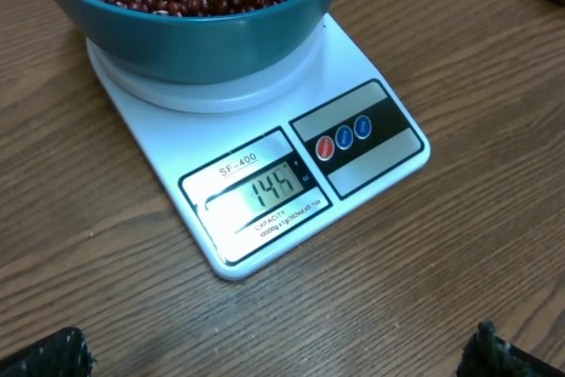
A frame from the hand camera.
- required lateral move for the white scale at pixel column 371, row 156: right
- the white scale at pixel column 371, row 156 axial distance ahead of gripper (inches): 6.1
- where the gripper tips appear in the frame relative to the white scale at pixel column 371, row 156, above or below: below
